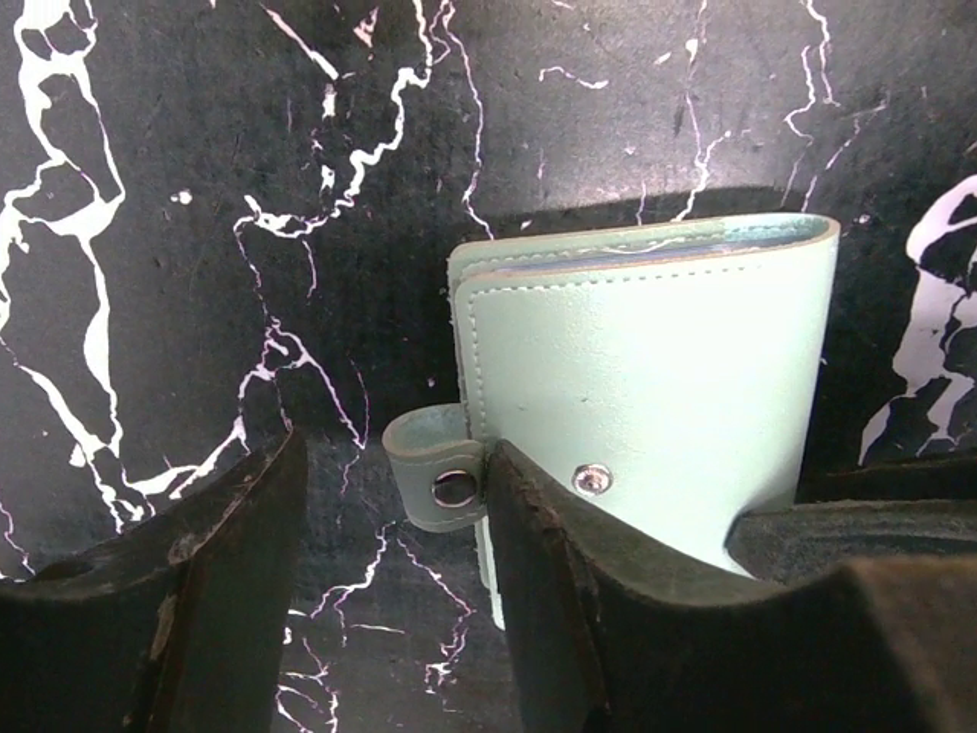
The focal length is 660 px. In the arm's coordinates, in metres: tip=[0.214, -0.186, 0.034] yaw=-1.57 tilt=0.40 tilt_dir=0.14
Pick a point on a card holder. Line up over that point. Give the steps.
Card holder: at (640, 329)
Going straight down, the gripper lands at: (392, 444)
Gap right in the image ~ 0.050 m
Gap up in the image ~ 0.031 m
Image right, in the arm's axes = (cos(yaw), sin(yaw)) = (cos(-1.57), sin(-1.57)) = (0.001, -1.000)
Image up, in the arm's axes = (-sin(yaw), cos(yaw)) = (1.000, 0.001)
Move = gap right * image right + gap up * image up = 0.050 * (0.001, -1.000) + 0.031 * (1.000, 0.001) = (0.031, -0.050) m
Target = tip + move = (0.214, -0.186) + (0.031, -0.050) = (0.245, -0.236) m
Distance to move = sqrt(0.031**2 + (-0.050)**2) = 0.059 m
Already lined up (within 0.02 m)? 0.059 >= 0.02, so no
